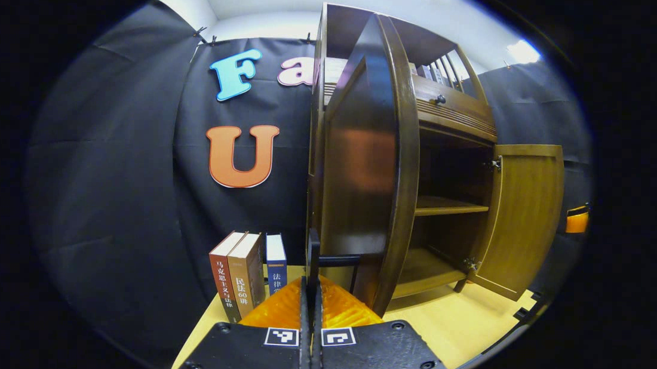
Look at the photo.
> how far is it the spot at pixel 239,219 to the spot at pixel 197,150
(Unit: mm) Reply in plain English.
Estimated: 381 millimeters.
> what is distance of the spot at pixel 224,80 to the camera
(Unit: mm) Reply in plain English.
664 millimeters, roughly.
> Guess how far the spot at pixel 239,219 is from the lens. (Unit: mm) Reply in plain English.
I'd say 727 millimeters.
